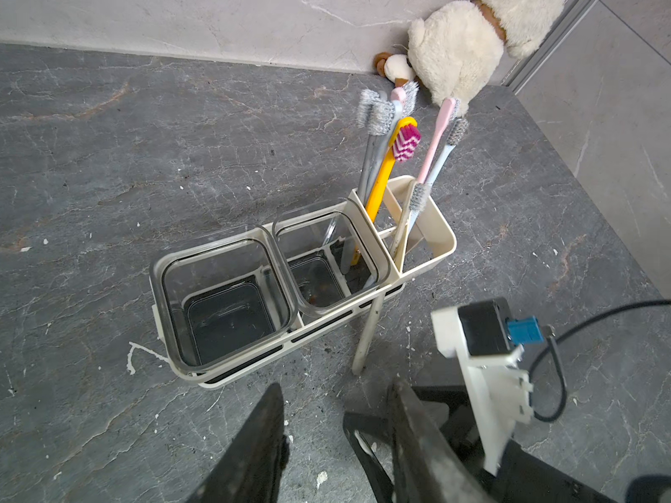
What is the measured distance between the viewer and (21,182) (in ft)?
0.907

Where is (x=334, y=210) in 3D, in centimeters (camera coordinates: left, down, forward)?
(0.1, -3.3, 23.8)

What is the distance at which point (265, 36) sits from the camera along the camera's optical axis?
0.444m

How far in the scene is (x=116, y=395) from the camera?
0.230m

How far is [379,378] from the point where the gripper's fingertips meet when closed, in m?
0.212

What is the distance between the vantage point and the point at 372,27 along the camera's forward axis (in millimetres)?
480

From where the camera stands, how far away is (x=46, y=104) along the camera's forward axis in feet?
1.041

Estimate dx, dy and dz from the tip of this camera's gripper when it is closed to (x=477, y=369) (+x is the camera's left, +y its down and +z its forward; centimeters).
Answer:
(-8.6, 2.1, 7.8)

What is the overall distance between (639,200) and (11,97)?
3.163ft

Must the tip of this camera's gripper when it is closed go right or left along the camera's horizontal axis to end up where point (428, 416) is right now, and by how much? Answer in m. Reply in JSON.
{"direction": "right", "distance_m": 0.025}

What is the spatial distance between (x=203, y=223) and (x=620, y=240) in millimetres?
758

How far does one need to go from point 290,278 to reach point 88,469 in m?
0.196

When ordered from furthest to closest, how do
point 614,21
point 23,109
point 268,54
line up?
point 614,21 > point 268,54 > point 23,109

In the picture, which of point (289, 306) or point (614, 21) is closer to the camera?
point (289, 306)

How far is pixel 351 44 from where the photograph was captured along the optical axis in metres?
0.496

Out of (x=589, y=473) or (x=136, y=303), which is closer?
(x=136, y=303)

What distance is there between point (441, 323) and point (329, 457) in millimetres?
157

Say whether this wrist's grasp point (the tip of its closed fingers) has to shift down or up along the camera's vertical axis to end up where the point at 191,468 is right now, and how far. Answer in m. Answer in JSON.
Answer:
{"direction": "down", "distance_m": 0.110}

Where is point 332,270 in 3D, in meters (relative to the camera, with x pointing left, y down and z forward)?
(0.003, 0.019, 0.309)

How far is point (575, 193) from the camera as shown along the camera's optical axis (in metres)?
0.536

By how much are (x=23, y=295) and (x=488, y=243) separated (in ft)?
1.702

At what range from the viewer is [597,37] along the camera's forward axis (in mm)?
537

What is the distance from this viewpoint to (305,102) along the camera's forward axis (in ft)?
1.426

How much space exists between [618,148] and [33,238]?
0.895m

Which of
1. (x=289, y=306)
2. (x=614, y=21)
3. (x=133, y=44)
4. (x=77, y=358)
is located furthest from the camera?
(x=614, y=21)

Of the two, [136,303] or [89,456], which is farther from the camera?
[136,303]

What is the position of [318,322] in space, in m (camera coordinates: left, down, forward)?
(0.011, 0.046, 0.200)
